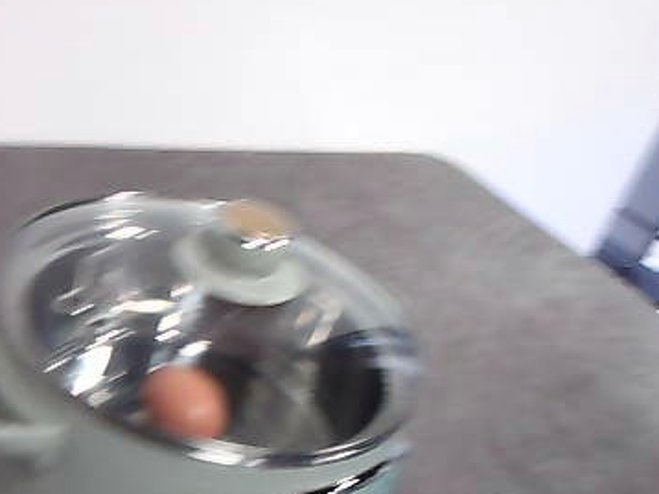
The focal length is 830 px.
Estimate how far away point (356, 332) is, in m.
0.528
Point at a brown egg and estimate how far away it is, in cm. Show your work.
Pixel: (184, 397)
Edge pixels: (144, 401), (227, 401)
Apparent size = 227 - 144 = 83 px
Real size ~ 4.7 cm
Distance from the camera = focal length * real size / apparent size = 830 * 4.7 / 83 = 47.0 cm
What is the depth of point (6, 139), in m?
0.832
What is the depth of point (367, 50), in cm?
104.2
